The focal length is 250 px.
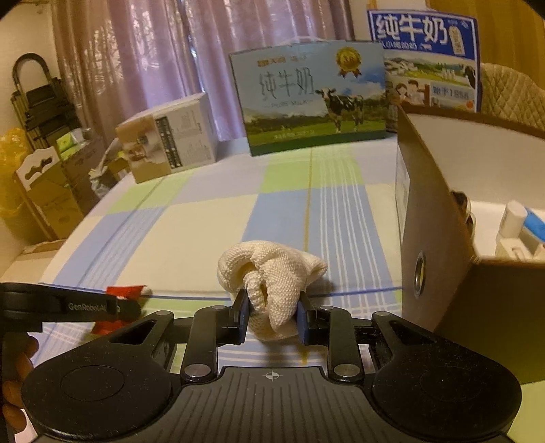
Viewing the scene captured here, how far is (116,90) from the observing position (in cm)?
119.0

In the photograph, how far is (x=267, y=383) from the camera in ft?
0.174

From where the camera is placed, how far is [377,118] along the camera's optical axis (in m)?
0.427

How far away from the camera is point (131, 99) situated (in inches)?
48.77

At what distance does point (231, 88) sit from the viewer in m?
1.239

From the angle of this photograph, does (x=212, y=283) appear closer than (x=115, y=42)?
Yes

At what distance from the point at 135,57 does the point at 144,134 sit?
1202mm

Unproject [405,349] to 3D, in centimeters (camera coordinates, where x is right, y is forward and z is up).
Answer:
(3.9, 6.1, -3.3)

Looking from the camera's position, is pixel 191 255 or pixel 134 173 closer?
pixel 191 255

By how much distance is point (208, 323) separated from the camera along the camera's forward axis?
3.26 inches

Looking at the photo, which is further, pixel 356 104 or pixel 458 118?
pixel 356 104

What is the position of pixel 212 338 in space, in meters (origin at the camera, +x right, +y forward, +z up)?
(-0.019, 0.073, -0.032)

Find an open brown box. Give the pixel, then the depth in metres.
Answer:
(439,245), 0.093 metres

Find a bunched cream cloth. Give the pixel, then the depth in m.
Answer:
(269, 276), 0.126 m

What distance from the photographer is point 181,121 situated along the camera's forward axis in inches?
16.50

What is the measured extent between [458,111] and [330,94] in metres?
0.248

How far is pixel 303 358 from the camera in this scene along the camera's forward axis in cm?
16.4

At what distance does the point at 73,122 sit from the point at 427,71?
2.025 m

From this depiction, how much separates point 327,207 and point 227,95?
1.258 m
